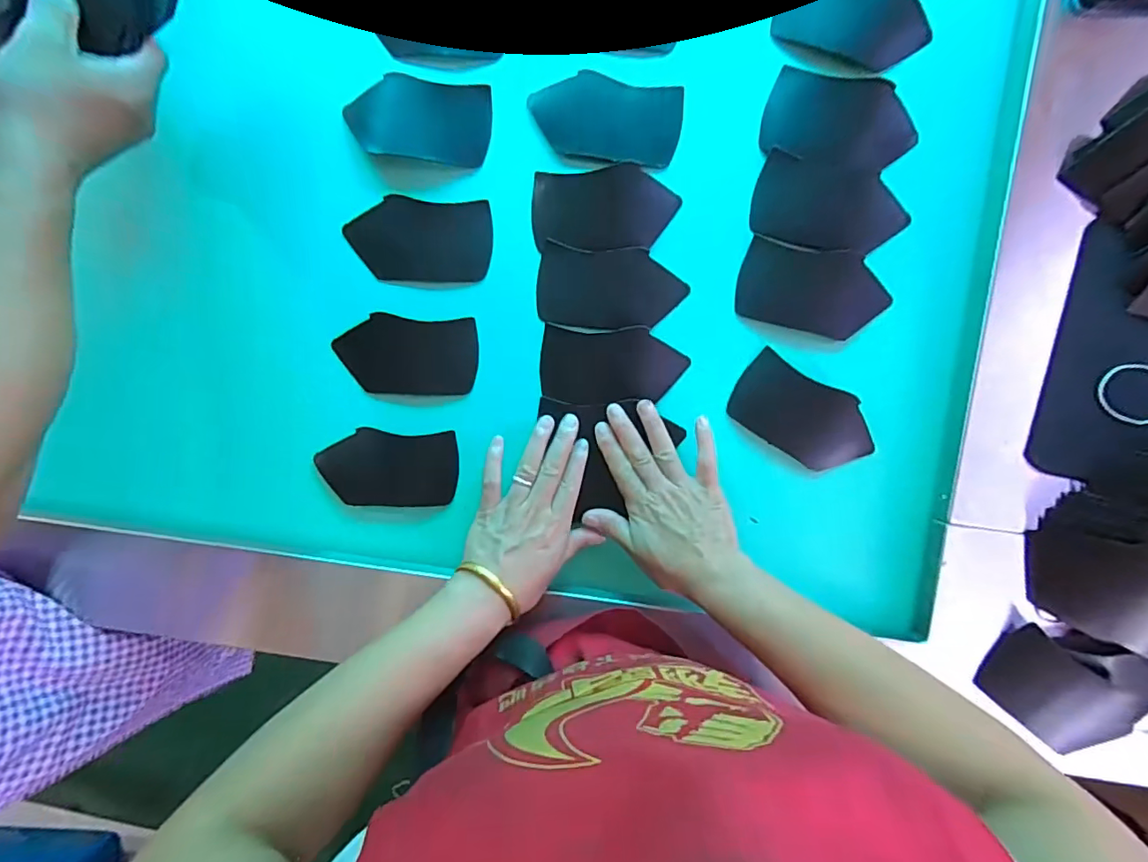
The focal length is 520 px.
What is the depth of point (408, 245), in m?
0.467
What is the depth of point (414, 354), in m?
0.470
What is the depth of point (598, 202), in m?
0.453
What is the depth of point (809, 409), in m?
0.459
